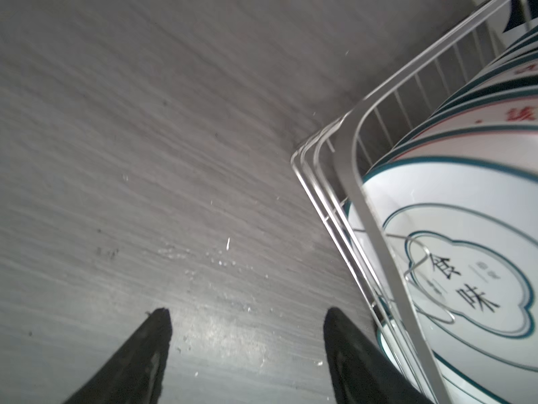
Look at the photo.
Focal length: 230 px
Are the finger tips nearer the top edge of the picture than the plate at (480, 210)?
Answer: No.
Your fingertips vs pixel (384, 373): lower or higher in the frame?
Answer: The fingertips are higher in the frame.
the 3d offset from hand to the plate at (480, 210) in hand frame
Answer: Estimate: 5.8 in to the right, 0.6 in up and 2.3 in forward.
